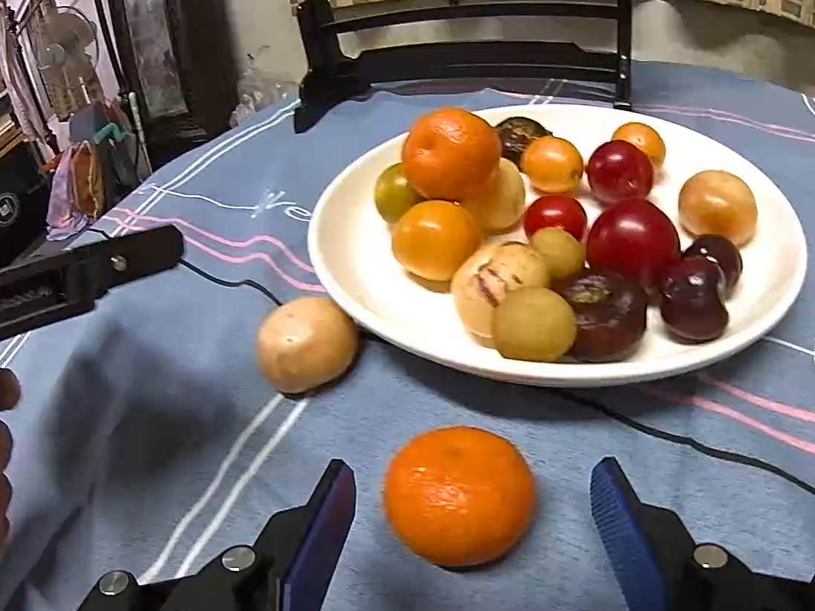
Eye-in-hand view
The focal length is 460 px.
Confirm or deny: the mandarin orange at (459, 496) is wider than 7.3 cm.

No

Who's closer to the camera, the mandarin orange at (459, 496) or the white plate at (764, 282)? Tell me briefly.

The mandarin orange.

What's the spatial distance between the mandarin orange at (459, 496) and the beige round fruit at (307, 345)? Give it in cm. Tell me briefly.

~9.4 cm

